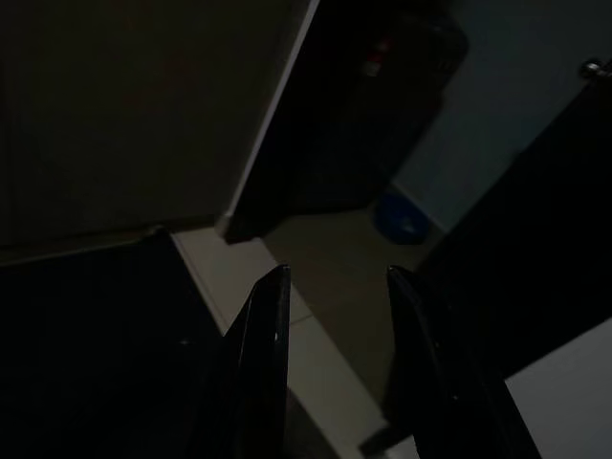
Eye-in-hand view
Question: does the point at (347, 392) sit further than 1500 millimeters away from the lens
Reply YES or NO.
Answer: NO

Question: Which of the point at (207, 302) or the point at (284, 24) is the shorter distance from the camera?
Answer: the point at (284, 24)

Question: how far away is the point at (276, 323) from the camera in this shot
Answer: roughly 80 millimeters

